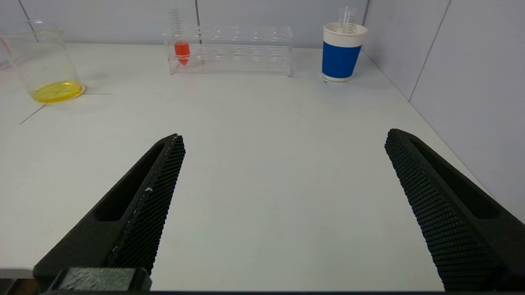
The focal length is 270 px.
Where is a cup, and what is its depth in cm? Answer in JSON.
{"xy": [31, 42], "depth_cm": 36.9}
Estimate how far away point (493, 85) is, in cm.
28.9
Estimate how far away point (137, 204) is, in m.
0.084
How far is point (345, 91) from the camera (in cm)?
48.1
